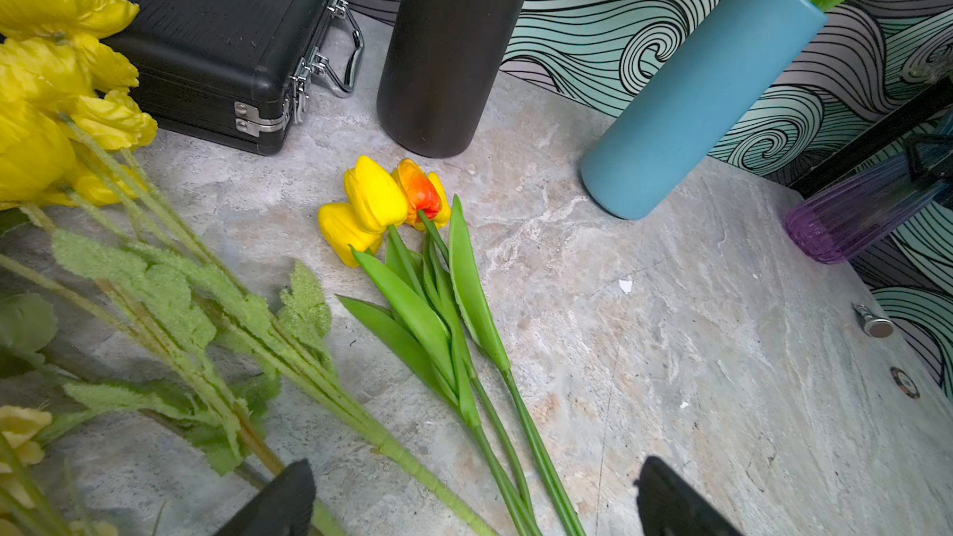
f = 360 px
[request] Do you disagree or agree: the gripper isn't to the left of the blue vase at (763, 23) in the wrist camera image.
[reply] disagree
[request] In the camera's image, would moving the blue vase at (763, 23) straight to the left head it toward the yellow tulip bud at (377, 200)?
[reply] yes
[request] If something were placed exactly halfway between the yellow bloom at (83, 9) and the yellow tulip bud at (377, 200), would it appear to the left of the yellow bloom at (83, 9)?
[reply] no
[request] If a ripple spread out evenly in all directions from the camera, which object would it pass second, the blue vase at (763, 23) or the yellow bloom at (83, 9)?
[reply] the blue vase
